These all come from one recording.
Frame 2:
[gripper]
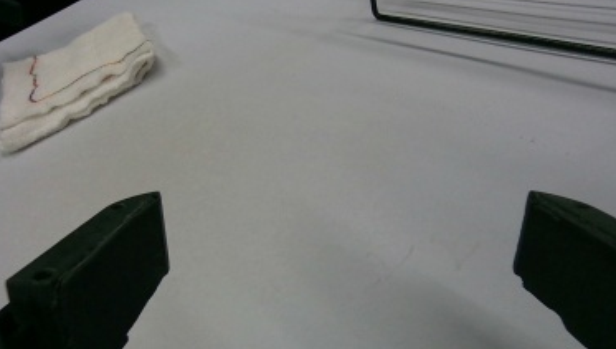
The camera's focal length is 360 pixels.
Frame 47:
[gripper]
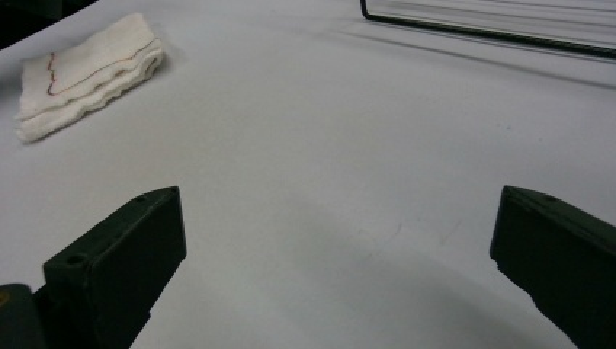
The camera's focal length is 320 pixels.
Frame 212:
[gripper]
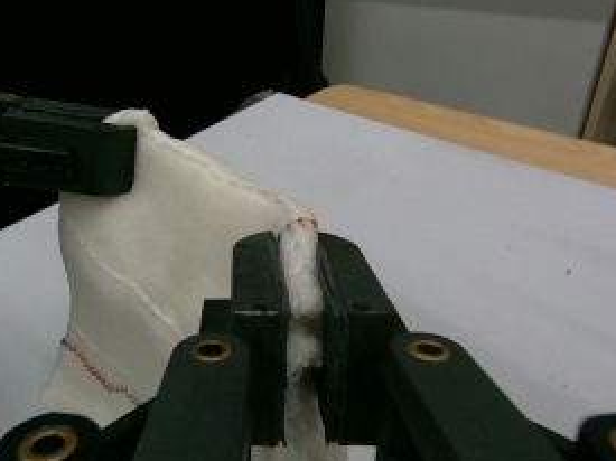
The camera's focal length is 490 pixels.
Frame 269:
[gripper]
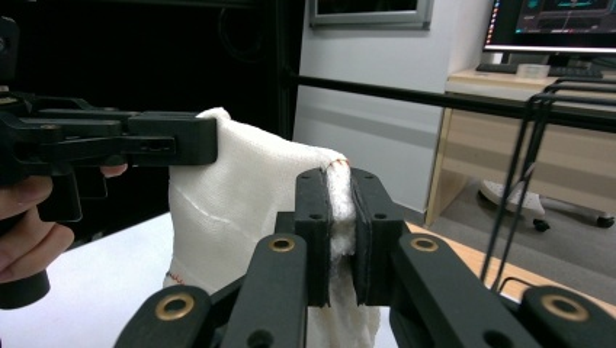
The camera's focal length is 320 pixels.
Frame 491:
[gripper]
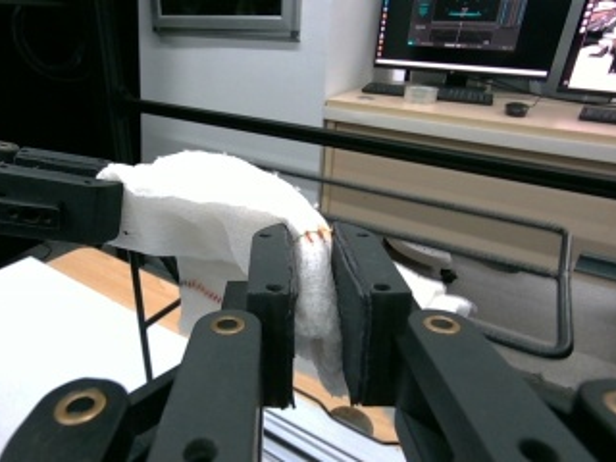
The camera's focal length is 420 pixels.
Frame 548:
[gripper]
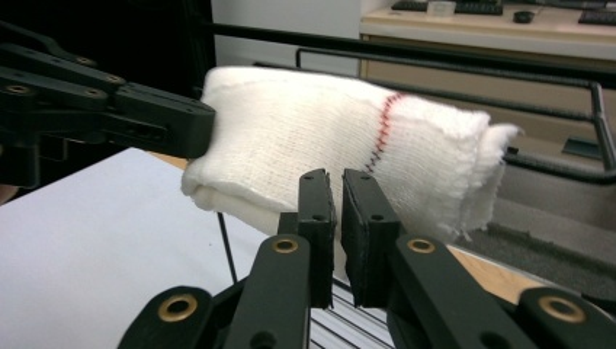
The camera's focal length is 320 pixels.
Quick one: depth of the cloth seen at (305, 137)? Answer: 5.5 inches.
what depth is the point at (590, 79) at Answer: 28.9 inches.
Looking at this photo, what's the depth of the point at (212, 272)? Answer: 15.5 inches.
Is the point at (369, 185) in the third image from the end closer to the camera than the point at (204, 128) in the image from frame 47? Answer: Yes.
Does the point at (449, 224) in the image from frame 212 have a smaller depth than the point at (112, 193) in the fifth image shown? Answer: No.
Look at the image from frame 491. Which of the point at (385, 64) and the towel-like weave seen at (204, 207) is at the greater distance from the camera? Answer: The point at (385, 64).
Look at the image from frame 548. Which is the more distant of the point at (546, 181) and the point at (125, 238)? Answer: The point at (546, 181).
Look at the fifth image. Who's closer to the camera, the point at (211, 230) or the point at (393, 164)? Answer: The point at (211, 230).
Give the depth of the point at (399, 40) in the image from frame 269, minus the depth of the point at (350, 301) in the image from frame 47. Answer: 49.5 inches.
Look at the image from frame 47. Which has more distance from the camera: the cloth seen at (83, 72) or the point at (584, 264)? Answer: The cloth seen at (83, 72).
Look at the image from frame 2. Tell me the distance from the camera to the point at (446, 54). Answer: 8.9 inches.
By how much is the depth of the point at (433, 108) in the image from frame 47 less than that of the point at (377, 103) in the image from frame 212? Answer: 14.7 inches.
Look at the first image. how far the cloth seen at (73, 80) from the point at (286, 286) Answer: 11.1 inches.
